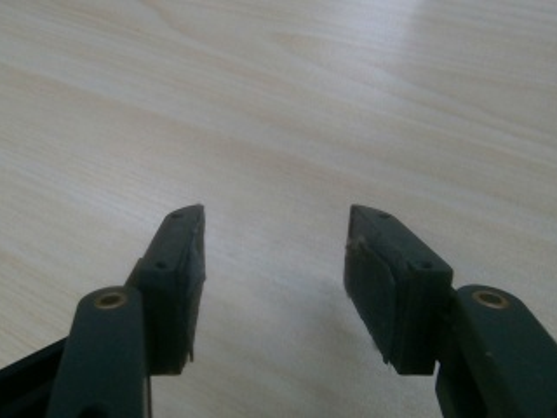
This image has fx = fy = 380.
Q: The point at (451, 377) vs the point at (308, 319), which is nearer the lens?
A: the point at (451, 377)
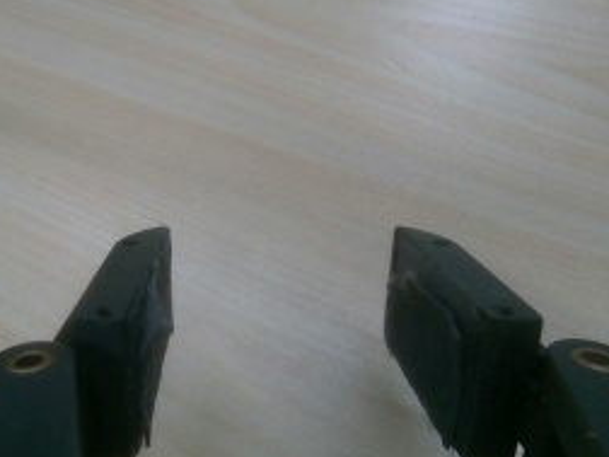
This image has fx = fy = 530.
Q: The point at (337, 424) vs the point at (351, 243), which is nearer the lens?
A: the point at (337, 424)
